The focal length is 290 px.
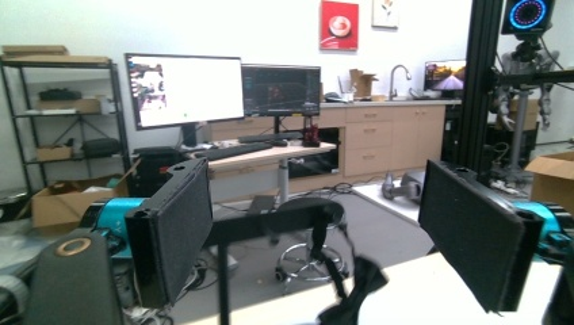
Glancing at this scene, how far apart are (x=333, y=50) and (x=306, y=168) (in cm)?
132.9

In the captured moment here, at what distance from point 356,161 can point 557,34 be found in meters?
2.87

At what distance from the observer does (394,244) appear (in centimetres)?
186.9

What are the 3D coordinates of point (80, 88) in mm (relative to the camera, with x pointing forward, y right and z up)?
(2567, -1820, 650)

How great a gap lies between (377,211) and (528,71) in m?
1.49

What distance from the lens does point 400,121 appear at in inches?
121.67

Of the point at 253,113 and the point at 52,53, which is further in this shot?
the point at 52,53

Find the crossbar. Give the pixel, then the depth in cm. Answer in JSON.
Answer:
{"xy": [271, 224], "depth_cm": 27.6}

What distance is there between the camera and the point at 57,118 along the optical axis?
257.8 centimetres

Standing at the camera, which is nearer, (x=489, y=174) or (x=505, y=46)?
(x=489, y=174)

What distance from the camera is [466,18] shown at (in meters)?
3.59

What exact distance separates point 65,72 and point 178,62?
1.70 metres

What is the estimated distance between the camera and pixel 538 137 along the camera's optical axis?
352.6 cm

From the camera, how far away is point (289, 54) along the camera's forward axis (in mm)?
3018

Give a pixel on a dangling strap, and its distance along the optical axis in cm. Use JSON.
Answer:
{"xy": [360, 280], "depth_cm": 35.6}

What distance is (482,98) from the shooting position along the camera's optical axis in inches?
47.70

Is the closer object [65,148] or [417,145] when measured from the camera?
[65,148]

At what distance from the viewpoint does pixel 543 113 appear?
2.89 metres

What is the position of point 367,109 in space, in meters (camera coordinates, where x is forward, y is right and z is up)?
(2.922, 0.798, 0.531)
